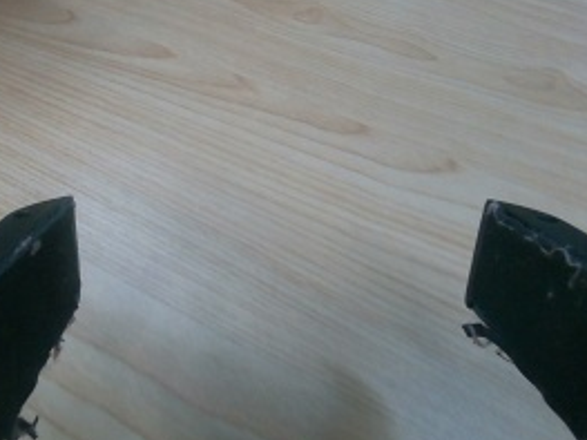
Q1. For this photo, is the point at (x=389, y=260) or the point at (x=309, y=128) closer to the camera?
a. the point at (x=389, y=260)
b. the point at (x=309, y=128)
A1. a. the point at (x=389, y=260)

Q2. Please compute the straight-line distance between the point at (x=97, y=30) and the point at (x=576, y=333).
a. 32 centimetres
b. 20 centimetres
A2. b. 20 centimetres

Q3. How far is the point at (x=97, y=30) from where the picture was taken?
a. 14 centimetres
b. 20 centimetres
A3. b. 20 centimetres

